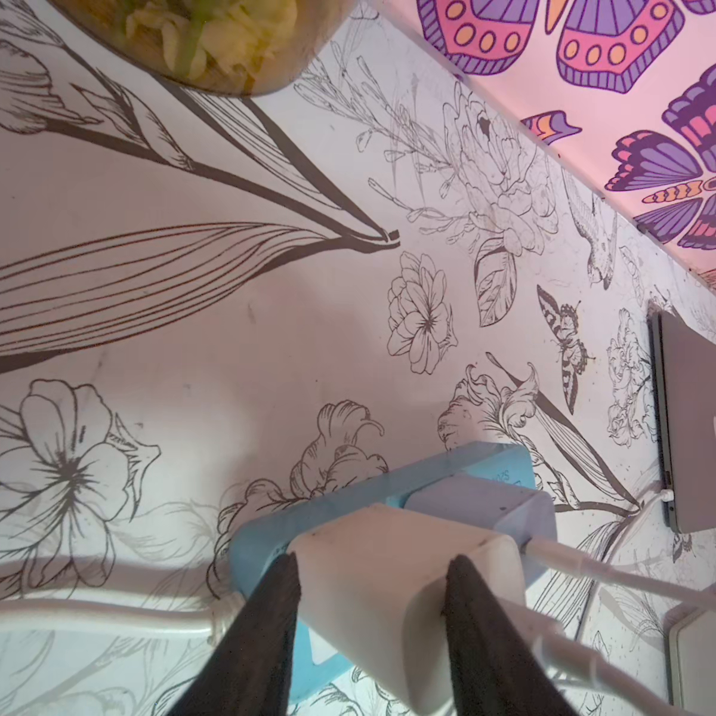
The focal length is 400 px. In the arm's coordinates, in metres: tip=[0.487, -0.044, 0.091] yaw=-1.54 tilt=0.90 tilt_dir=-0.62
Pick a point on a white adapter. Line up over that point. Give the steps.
White adapter: pixel (374, 558)
Going straight down, the gripper lands at: (357, 571)
Gap right in the picture ≈ 0.008 m
Gap up in the picture ≈ 0.001 m
Picture right, in the arm's axes = (cos(yaw), sin(yaw)) = (cos(-1.54), sin(-1.54)) = (0.031, -1.000)
Picture up, in the arm's axes = (-sin(yaw), cos(yaw)) = (1.000, 0.031)
Move = gap right × picture right + gap up × picture up = 0.008 × (0.031, -1.000) + 0.001 × (1.000, 0.031) = (0.001, -0.008) m
New position = tip + move = (0.487, -0.044) + (0.001, -0.008) = (0.488, -0.052) m
Length of the move = √(0.001² + (-0.008)²) = 0.008 m
Already lined up (within 0.02 m)? 0.008 < 0.02, so yes
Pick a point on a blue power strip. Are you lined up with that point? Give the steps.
Blue power strip: pixel (489, 460)
Going straight down, the gripper lands at: (357, 571)
Gap right in the picture ≈ 0.110 m
Gap up in the picture ≈ 0.020 m
Picture right, in the arm's axes = (cos(yaw), sin(yaw)) = (cos(-1.54), sin(-1.54)) = (0.031, -1.000)
Picture up, in the arm's axes = (-sin(yaw), cos(yaw)) = (1.000, 0.031)
Move = gap right × picture right + gap up × picture up = 0.110 × (0.031, -1.000) + 0.020 × (1.000, 0.031) = (0.023, -0.109) m
New position = tip + move = (0.487, -0.044) + (0.023, -0.109) = (0.510, -0.153) m
Length of the move = √(0.023² + (-0.109)²) = 0.111 m
Lined up (within 0.02 m)? 0.111 ≥ 0.02, so no
